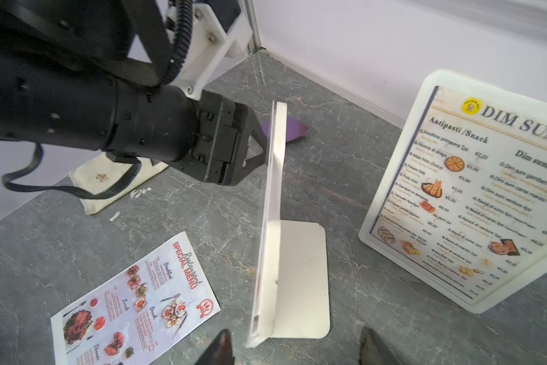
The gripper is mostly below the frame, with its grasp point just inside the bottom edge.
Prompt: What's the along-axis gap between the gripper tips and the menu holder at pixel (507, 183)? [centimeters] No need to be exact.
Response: Estimated 13cm.

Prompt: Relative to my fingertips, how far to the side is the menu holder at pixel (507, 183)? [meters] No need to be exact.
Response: I'd say 0.18m right.

